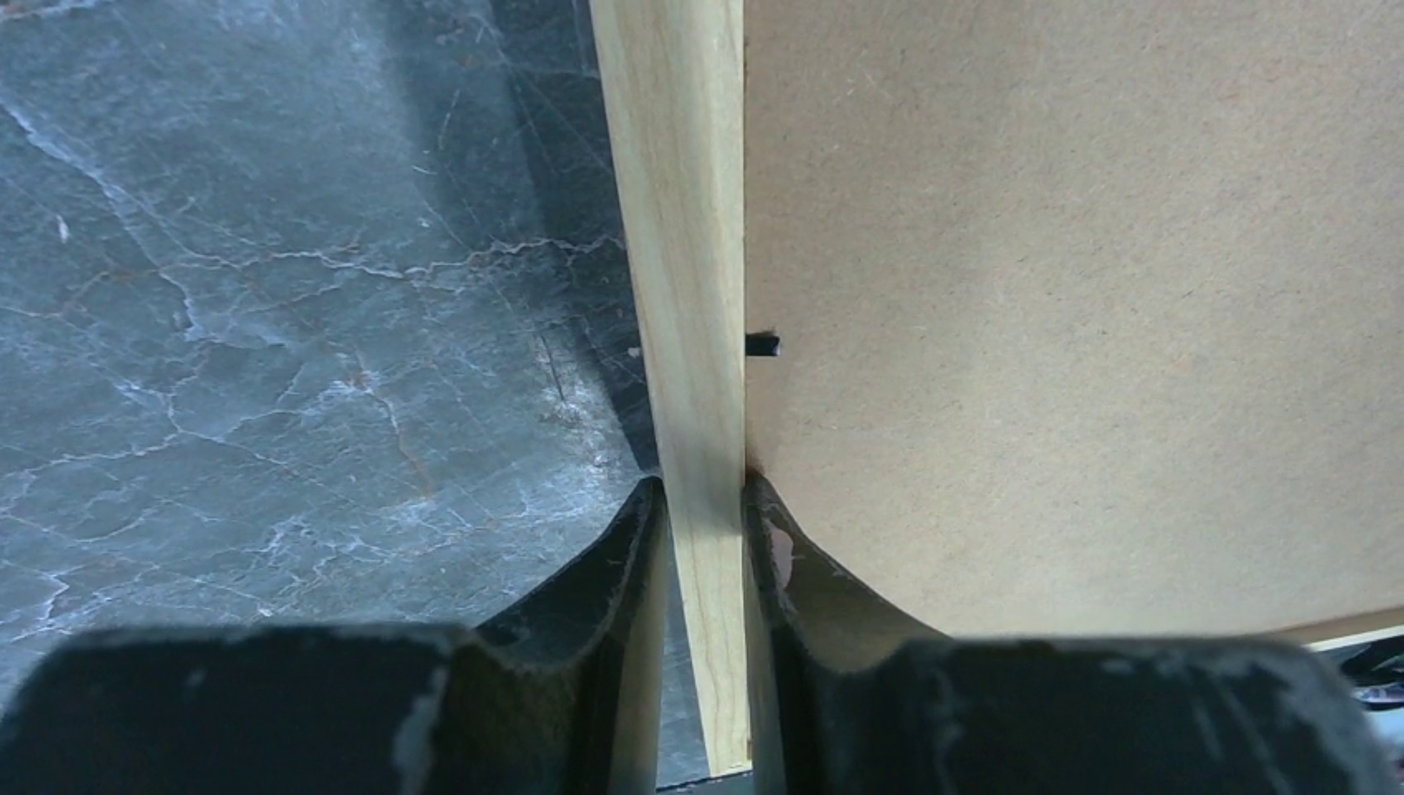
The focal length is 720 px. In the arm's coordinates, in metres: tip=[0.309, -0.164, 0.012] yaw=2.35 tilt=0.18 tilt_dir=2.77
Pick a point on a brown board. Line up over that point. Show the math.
Brown board: at (1075, 189)
Where the gripper would land: (704, 489)
Gap right in the picture ≈ 0.059 m
Gap up in the picture ≈ 0.064 m
Picture right, in the arm's axes = (cos(yaw), sin(yaw)) = (cos(2.35), sin(2.35)) = (-0.703, 0.711)
Picture up, in the arm's axes = (-sin(yaw), cos(yaw)) = (-0.711, -0.703)
Move = gap right × picture right + gap up × picture up = 0.059 × (-0.703, 0.711) + 0.064 × (-0.711, -0.703) = (-0.087, -0.003) m
Goal = tip + move = (0.309, -0.164) + (-0.087, -0.003) = (0.222, -0.167) m
Distance to move = √((-0.087)² + (-0.003)²) = 0.087 m
Lined up already (within 0.02 m)? 0.087 ≥ 0.02, so no
